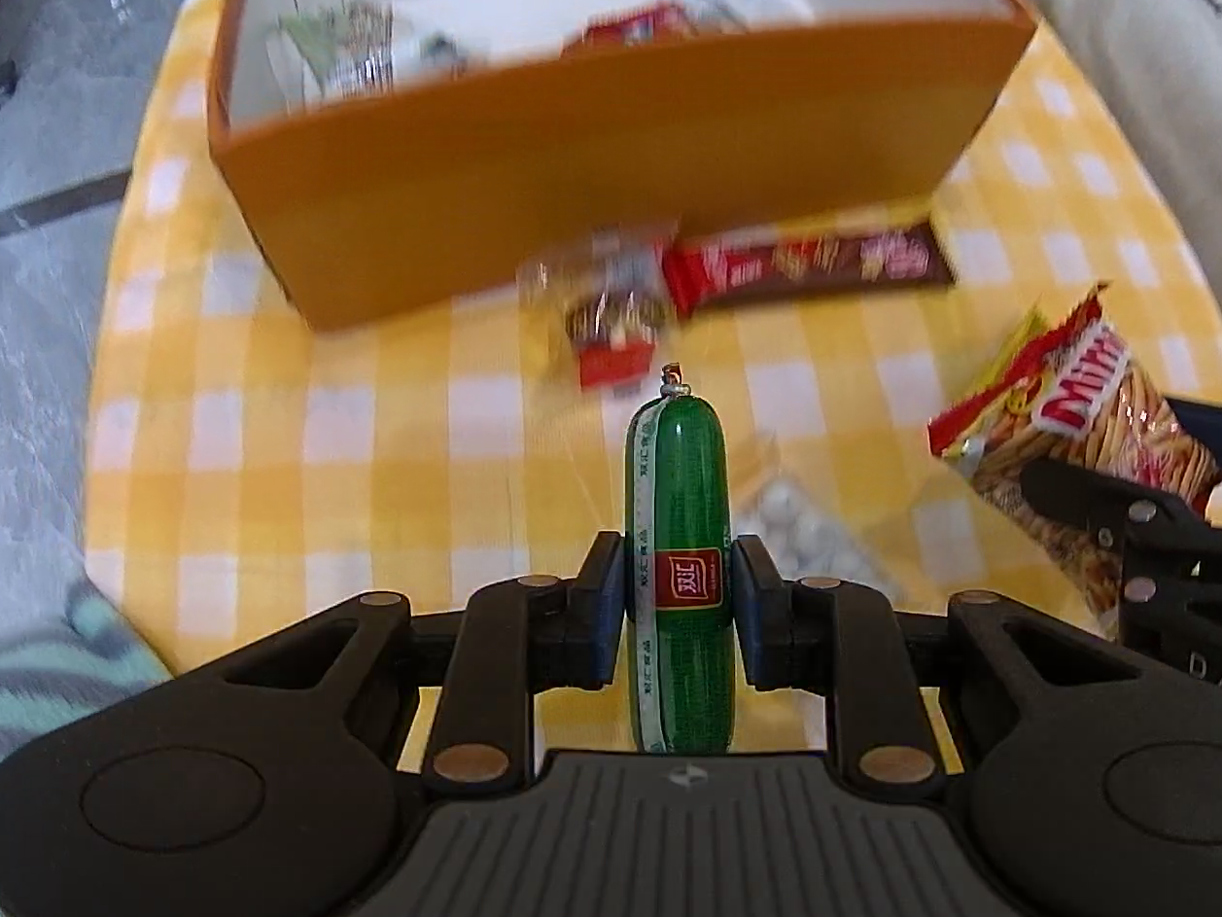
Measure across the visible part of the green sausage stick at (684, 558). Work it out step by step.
Physical span ≈ 1.9 cm
Edges: (631, 560), (727, 557)
Span in pixels = √((727 - 631)² + (560 - 557)²) = 96 px
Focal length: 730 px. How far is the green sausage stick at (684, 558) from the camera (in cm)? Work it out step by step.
Depth = focal length × physical span / span in pixels = 730 × 1.9 / 96 = 14.4 cm
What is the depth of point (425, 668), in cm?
9.3
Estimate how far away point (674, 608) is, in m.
0.138
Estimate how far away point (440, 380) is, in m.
0.261
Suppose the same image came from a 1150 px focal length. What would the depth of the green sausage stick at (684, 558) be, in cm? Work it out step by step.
Depth = focal length × physical span / span in pixels = 1150 × 1.9 / 96 = 22.8 cm
